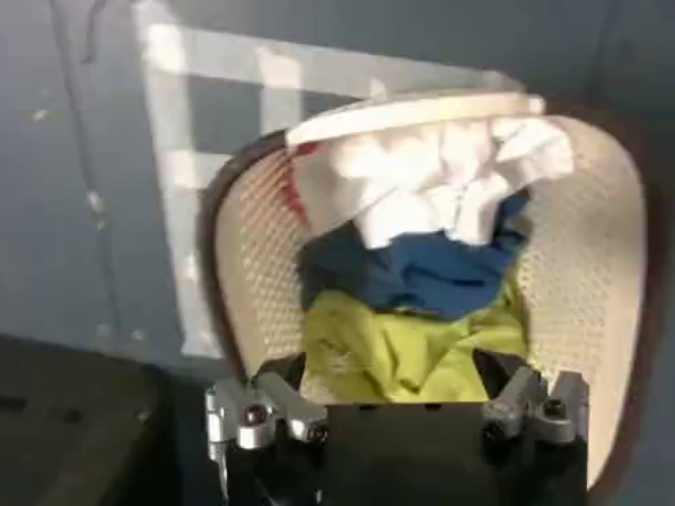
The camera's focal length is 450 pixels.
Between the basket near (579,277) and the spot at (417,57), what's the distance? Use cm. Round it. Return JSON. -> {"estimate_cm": 20}
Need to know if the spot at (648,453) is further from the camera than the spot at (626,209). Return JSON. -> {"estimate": true}
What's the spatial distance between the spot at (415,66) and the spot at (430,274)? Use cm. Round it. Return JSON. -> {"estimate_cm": 15}
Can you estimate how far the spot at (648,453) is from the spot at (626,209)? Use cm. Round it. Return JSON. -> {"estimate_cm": 29}
